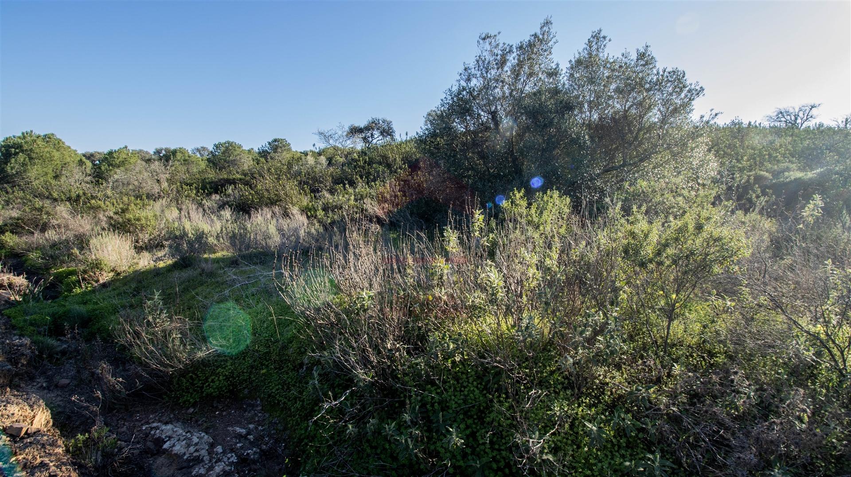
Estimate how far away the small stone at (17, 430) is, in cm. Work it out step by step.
Endpoints: (3, 430), (27, 430)
Real size ≈ 18.1 cm
Size in the image = 27 - 3 = 24 px
Focal length ≈ 350 px
Distance from the camera = focal length * real size / size in the image = 350 * 18.1 / 24 = 264.0 cm
